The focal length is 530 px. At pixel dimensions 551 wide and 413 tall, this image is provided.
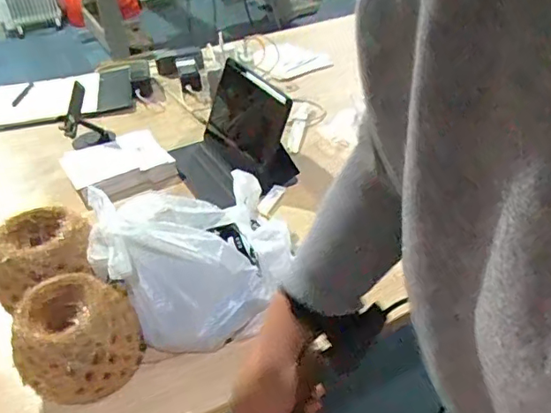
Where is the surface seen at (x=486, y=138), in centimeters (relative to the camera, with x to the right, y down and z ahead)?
(9.5, -3.0, 23.6)

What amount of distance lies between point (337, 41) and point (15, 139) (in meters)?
0.975

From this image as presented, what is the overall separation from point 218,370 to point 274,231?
0.763 ft

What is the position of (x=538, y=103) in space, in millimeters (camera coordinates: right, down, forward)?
(103, -40, 207)

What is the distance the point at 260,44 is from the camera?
146.3cm

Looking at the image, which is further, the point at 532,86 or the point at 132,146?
the point at 132,146

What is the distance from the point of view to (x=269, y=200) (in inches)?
38.35

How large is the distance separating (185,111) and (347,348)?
3.135 ft

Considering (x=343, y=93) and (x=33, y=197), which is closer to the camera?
(x=33, y=197)

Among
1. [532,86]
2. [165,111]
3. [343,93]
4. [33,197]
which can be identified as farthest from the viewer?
[343,93]

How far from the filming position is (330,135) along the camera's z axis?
1164mm

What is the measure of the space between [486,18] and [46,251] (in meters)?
0.635

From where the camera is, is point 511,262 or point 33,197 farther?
point 33,197

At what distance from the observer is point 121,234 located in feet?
2.139

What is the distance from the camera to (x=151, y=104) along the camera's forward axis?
4.593 ft

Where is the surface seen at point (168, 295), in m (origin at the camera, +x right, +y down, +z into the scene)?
(-0.136, 0.113, 0.677)

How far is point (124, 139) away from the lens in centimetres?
118.0

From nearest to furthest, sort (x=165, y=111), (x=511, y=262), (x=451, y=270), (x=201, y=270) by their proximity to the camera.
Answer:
1. (x=511, y=262)
2. (x=451, y=270)
3. (x=201, y=270)
4. (x=165, y=111)

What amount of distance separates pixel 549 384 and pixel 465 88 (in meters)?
0.136

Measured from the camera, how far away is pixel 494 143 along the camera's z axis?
9.23 inches

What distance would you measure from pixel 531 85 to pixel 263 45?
1333 millimetres

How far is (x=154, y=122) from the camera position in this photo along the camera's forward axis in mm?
1310

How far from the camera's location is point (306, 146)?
3.735ft
